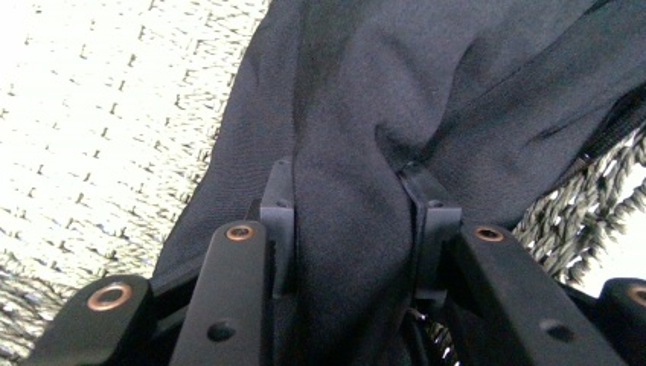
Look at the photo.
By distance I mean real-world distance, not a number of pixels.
the point at x=255, y=14 distance from the point at x=204, y=90: 0.041 m.
real distance the point at x=576, y=55 to the point at x=203, y=316: 0.137 m.
the point at x=108, y=249 observed depth: 0.166 m.
distance from the point at x=463, y=147 to the point at x=108, y=249: 0.172 m.
depth to the point at x=255, y=14: 0.147 m.
farther object (the point at x=113, y=83 | the point at x=203, y=316): The point at x=113, y=83.
the point at x=204, y=90 depth (from camera): 0.153 m.
depth to the point at x=463, y=147: 0.116 m.
